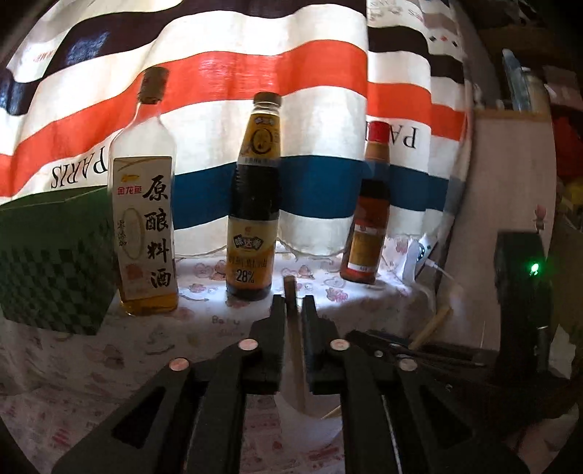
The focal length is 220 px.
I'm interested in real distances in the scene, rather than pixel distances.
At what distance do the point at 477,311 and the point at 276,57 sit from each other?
49.1cm

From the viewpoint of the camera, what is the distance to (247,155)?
8.74 inches

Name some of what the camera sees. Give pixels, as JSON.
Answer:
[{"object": "chopstick", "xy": [292, 298]}, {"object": "white bowl", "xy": [292, 404]}]

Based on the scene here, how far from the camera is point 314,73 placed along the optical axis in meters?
0.186

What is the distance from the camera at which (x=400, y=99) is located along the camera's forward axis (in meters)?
0.265

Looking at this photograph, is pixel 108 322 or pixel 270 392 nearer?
pixel 270 392

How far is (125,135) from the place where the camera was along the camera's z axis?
0.150m

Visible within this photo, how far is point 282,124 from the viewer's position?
233 millimetres

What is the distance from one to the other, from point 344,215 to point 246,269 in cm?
12.7

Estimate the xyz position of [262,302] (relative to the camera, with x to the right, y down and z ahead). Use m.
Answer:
(-0.034, 0.071, 0.265)

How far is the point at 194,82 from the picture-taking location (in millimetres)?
179

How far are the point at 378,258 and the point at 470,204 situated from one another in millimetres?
204

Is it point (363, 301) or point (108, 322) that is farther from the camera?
point (363, 301)

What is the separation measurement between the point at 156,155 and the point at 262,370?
19.1 cm

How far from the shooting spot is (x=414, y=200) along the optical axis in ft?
1.019

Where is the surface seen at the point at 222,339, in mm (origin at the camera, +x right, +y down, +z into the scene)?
(-74, 105, 223)

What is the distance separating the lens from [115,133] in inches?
6.91

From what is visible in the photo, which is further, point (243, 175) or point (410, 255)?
point (410, 255)
